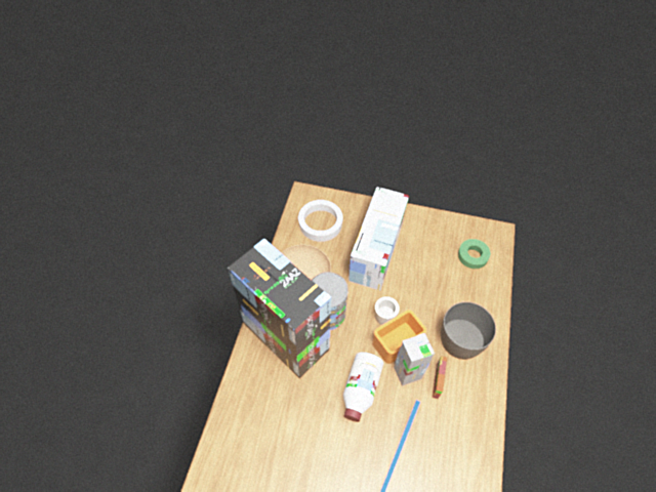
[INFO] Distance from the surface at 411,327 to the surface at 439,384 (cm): 13.6
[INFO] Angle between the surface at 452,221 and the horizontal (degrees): 0
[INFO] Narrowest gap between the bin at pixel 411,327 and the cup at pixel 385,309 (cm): 0.8
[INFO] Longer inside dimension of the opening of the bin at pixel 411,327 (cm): 7.9
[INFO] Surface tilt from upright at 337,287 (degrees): 90
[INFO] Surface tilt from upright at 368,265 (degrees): 1
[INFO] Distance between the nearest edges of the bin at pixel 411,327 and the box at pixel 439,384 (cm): 4.8
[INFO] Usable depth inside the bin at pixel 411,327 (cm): 4.9
